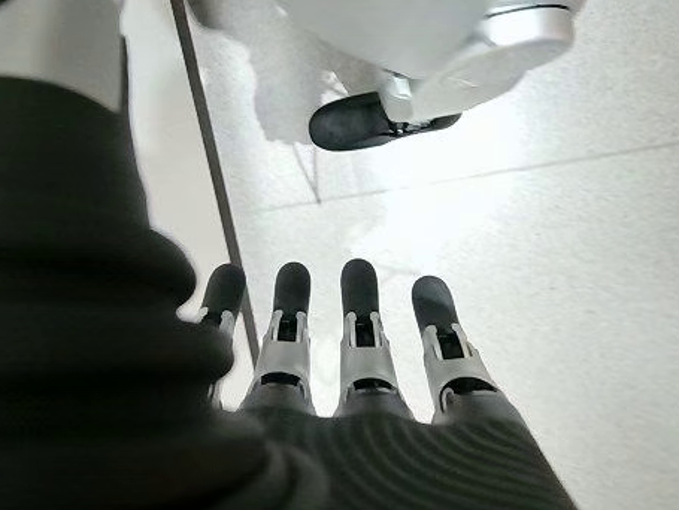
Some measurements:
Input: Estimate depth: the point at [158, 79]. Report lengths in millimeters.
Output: ~394 millimeters
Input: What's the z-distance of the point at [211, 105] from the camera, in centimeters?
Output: ~53.9 centimeters
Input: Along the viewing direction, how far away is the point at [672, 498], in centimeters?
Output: ~63.5 centimeters
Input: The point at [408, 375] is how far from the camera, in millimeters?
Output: ~625 millimeters
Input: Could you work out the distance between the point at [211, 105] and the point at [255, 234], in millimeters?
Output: ~178 millimeters
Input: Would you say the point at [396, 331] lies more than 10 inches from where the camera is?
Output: Yes
